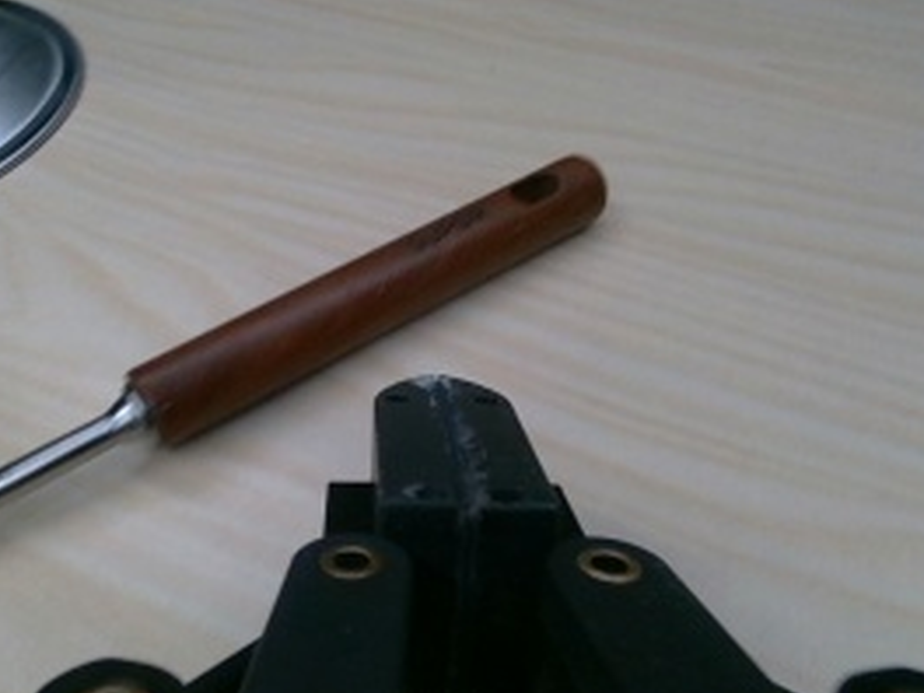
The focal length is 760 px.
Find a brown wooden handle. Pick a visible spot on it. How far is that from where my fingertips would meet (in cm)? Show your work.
Where the fingertips would meet: pixel (419, 425), depth ≈ 11.2 cm
Brown wooden handle: pixel (232, 365), depth ≈ 15.5 cm
Forward = object depth - fingertip depth = 15.5 - 11.2 = 4.3 cm
Right of the fingertips ≈ -3.5 cm
Down from the fingertips ≈ -1.0 cm
Straight-line distance = √(forward² + right² + down²) = √(4.3² + (-3.5)² + (-1.0)²) = 5.6 cm
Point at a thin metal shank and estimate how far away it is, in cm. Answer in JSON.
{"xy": [120, 425], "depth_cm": 15.1}
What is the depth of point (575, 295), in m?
0.183
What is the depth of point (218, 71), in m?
0.253
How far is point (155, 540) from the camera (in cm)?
14.7
